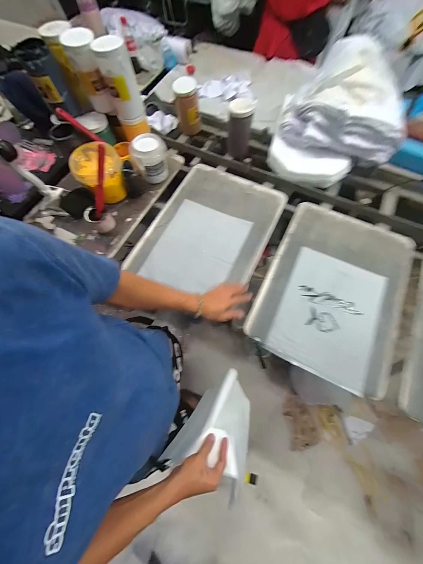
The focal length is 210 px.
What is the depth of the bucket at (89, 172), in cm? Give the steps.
Endpoints: (105, 142), (105, 204)
Actual size ≈ 22.7 cm
Size in the image = 204 − 142 = 62 px
Distance from the camera = focal length × actual size ÷ size in the image = 210 × 22.7 ÷ 62 = 76.9 cm
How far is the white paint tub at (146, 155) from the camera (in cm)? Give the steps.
Endpoints: (150, 133), (150, 184)
Actual size ≈ 19.6 cm
Size in the image = 184 − 133 = 51 px
Distance from the camera = focal length × actual size ÷ size in the image = 210 × 19.6 ÷ 51 = 80.7 cm
